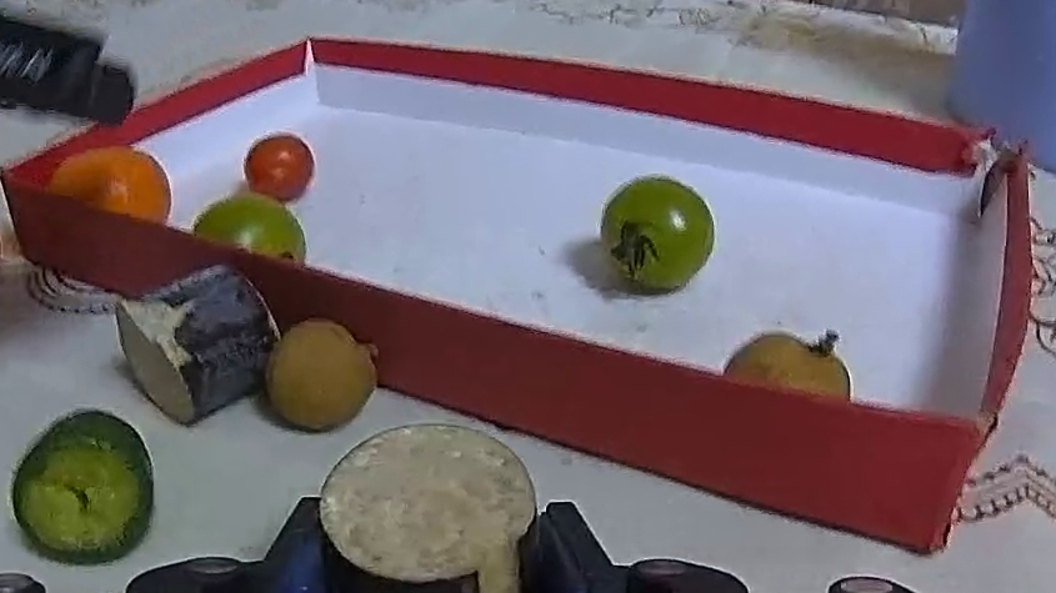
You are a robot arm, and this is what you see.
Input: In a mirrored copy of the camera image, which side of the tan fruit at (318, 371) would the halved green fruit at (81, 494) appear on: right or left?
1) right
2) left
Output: 1
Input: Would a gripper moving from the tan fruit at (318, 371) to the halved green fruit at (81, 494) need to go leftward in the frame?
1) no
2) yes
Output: 2
